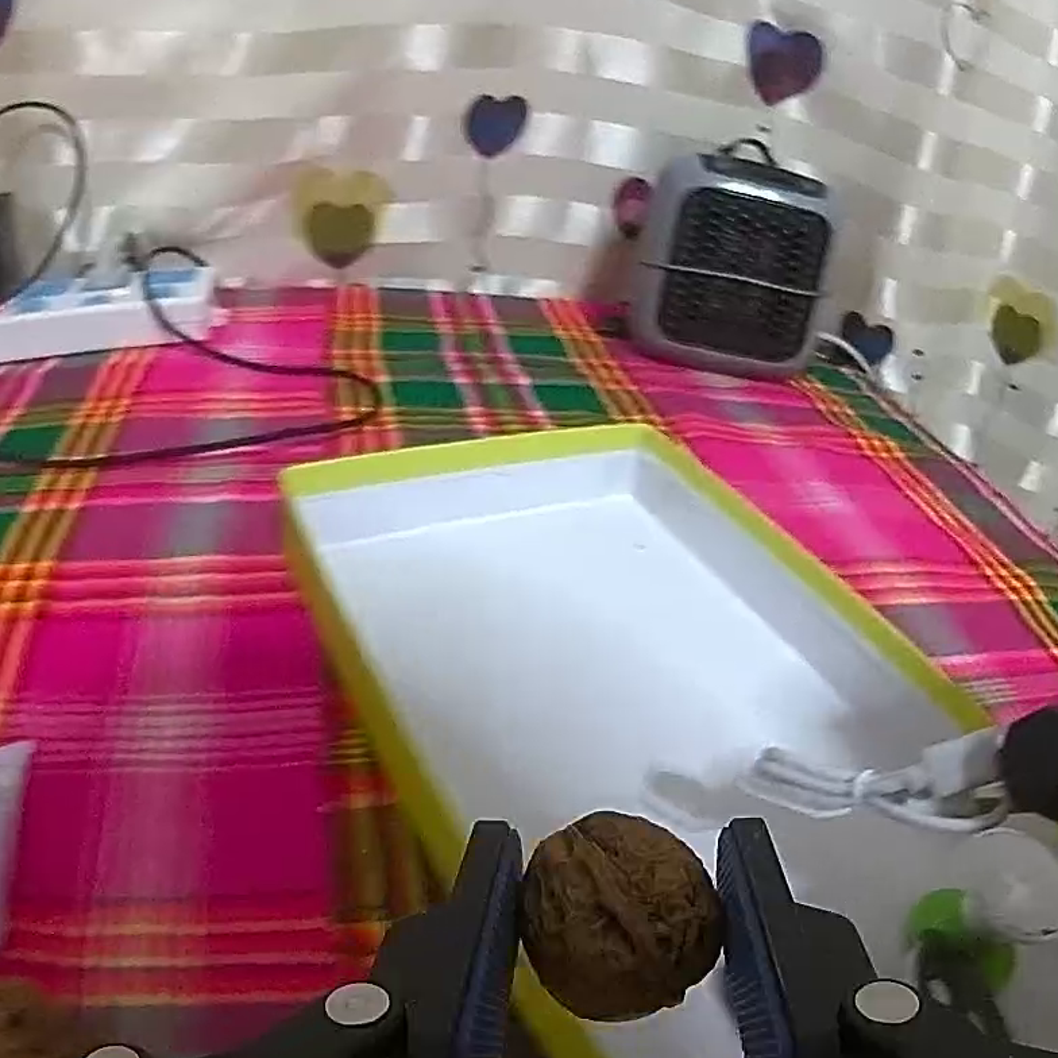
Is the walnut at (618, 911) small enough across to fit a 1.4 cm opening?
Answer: no
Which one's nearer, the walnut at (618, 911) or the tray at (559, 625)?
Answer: the walnut
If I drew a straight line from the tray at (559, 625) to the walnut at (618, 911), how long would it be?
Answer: roughly 17 cm
